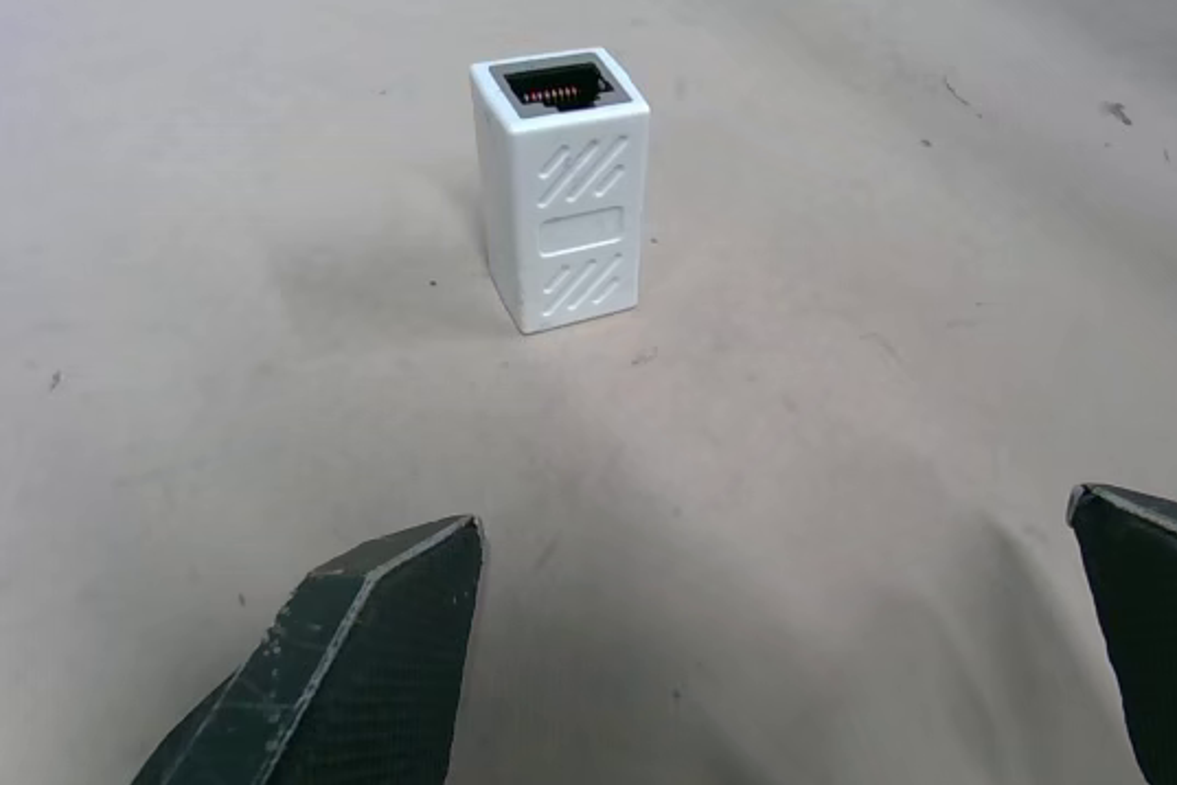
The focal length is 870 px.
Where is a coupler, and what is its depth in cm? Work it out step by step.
Pixel: (562, 187)
Endpoints: (556, 53), (581, 322)
Size in pixels = sqrt((581 - 556)^2 + (322 - 53)^2) = 270 px
True size ≈ 3.8 cm
Depth = focal length * true size / size in pixels = 870 * 3.8 / 270 = 12.2 cm
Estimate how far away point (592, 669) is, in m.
0.102
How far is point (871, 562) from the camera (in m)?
0.114
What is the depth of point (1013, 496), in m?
0.122
